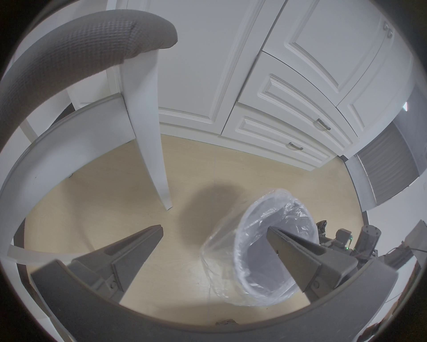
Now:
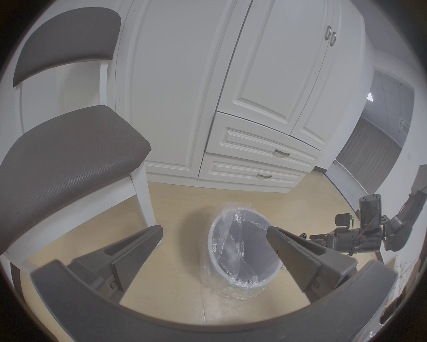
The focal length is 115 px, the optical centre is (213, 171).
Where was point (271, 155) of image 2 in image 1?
[311, 124]
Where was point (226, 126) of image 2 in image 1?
[271, 73]
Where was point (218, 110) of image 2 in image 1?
[264, 50]
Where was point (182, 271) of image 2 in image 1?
[192, 240]
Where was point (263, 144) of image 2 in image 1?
[307, 108]
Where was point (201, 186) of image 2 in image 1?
[222, 144]
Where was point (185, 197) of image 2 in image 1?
[203, 155]
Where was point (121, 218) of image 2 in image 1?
[127, 176]
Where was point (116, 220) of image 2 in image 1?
[121, 178]
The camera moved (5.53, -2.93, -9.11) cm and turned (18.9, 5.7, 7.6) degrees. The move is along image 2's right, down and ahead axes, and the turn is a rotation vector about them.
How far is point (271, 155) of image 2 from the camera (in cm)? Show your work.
In image 1: (311, 124)
Lens distortion: too large to triangulate
Depth ≈ 56.8 cm
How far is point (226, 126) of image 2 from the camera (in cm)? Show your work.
In image 1: (271, 73)
Lens distortion: too large to triangulate
Depth ≈ 44.5 cm
